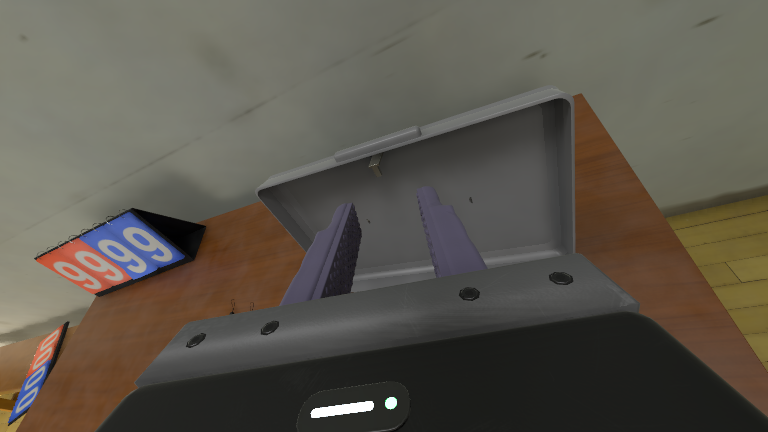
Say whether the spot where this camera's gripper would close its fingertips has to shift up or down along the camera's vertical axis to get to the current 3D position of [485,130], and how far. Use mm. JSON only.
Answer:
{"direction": "up", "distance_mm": 60}

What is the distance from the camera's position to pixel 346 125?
0.60 m

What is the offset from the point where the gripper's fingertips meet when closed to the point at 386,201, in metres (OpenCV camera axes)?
(0.000, -0.011, 0.084)

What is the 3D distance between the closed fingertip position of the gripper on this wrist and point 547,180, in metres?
0.14

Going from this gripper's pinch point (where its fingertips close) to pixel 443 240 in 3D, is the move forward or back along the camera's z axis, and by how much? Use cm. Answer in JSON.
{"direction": "back", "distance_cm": 7.4}

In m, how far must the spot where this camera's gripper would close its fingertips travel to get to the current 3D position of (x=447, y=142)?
0.08

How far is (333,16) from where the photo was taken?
1.430 feet

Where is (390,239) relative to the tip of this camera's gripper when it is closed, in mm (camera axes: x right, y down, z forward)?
(4, 28, 120)

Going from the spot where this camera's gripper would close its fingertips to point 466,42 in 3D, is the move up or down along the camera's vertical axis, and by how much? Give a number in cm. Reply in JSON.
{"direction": "up", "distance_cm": 28.9}

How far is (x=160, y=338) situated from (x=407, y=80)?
2.244 ft

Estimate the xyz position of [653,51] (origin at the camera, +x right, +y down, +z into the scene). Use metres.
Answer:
(0.476, -0.291, 0.498)

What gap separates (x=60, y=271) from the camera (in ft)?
2.22

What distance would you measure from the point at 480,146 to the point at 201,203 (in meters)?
0.82

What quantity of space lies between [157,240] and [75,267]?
26.6 cm

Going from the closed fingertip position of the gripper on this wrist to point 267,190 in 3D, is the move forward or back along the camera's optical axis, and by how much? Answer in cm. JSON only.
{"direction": "forward", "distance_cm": 8.3}

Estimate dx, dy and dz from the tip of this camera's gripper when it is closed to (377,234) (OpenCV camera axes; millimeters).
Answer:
(-10, 23, 118)

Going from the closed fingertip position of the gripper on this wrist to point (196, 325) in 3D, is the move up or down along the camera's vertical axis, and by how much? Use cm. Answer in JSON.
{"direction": "down", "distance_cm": 3.4}

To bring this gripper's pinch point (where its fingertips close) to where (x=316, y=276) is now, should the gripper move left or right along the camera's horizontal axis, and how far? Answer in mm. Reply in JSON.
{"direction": "left", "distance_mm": 29}

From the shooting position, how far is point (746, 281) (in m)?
0.78

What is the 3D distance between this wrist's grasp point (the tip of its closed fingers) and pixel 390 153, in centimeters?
6.9
